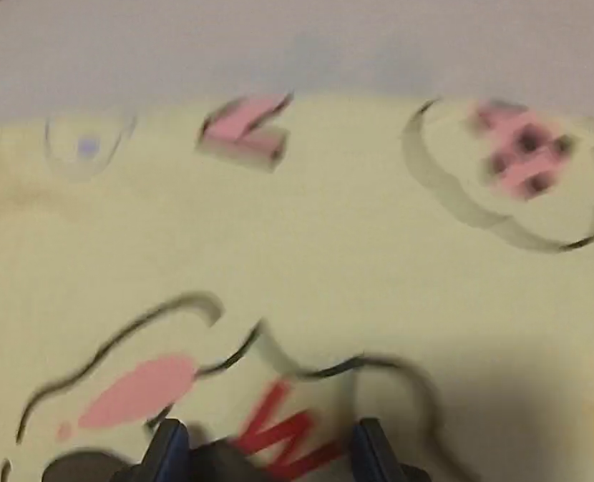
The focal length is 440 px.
<question>What is the true 3D distance from point (195, 106) to point (55, 170) (millimeters)? A rough figure will do.</question>
<answer>69 millimetres</answer>
<question>Does point (72, 309) fall at a range of less than 300 millimetres from the camera?</question>
<answer>yes</answer>
<question>need distance point (297, 224) to point (72, 309)
[millimeters] A rough figure will do.</question>
<answer>About 80 millimetres apart.</answer>
<question>Let me know the depth of point (195, 106). [millimeters] A rough figure will do.</question>
<answer>175 millimetres from the camera.</answer>
<question>I want to know how far point (297, 224) is from the camera. [millimeters] A rough figure will do.</question>
<answer>Close to 133 millimetres.</answer>
<question>Of point (55, 170) and point (252, 11), which one is farther from the camera?</question>
<answer>The more distant is point (252, 11).</answer>
<question>From this vantage point, how far off is point (182, 478) (millimeters)? A rough figure will do.</question>
<answer>Point (182, 478) sits about 91 millimetres away.</answer>
<question>How far does point (308, 449) lie from the point of view of this shot (millimeters)? A rough figure will do.</question>
<answer>The camera is 99 millimetres from point (308, 449).</answer>
